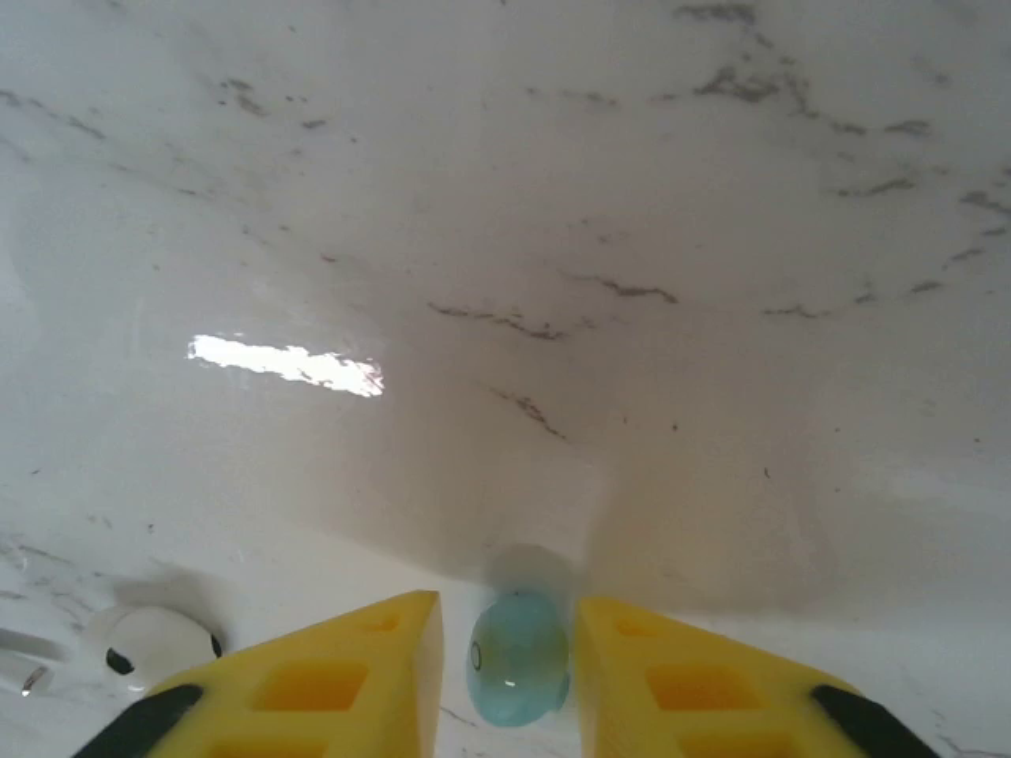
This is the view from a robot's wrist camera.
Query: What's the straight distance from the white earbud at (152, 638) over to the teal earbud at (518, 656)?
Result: 65 mm
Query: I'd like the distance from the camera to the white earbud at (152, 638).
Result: 105 mm
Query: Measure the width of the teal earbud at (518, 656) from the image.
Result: 15 mm
